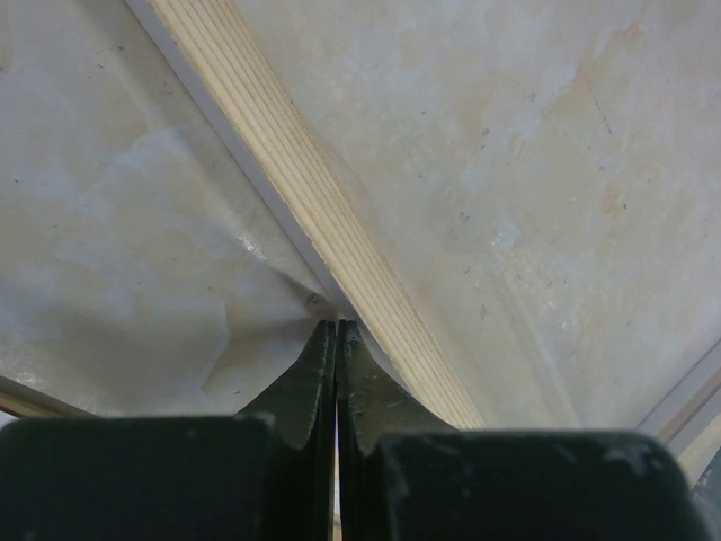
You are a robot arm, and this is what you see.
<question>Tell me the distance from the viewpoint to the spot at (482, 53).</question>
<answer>About 6.0in.</answer>
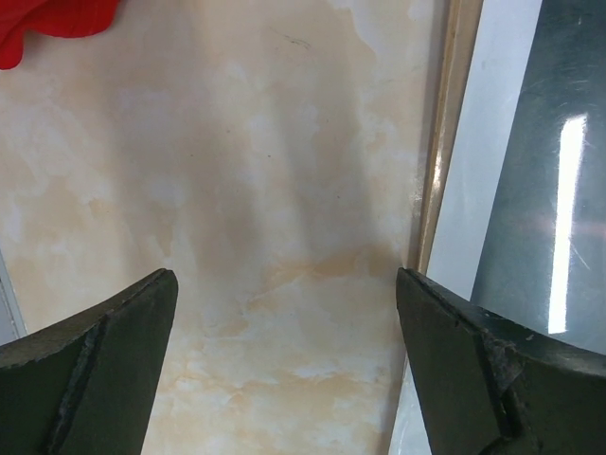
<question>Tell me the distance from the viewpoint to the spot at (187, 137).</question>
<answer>About 6.1in.</answer>
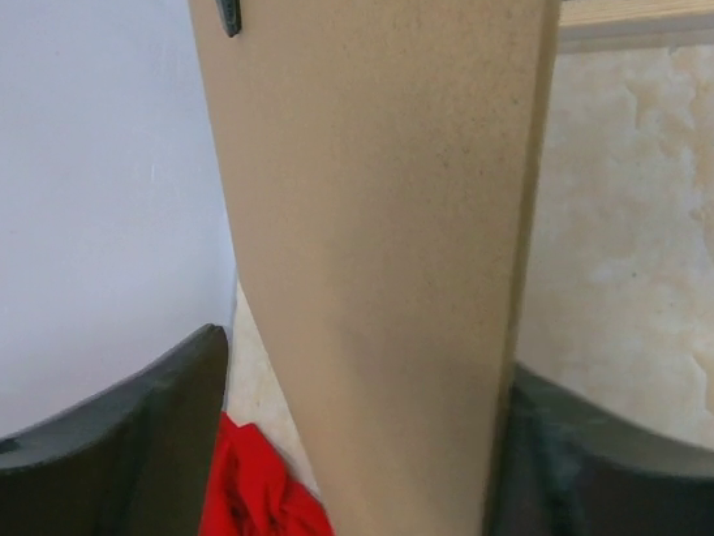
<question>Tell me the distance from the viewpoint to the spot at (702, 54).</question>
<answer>About 11.2in.</answer>
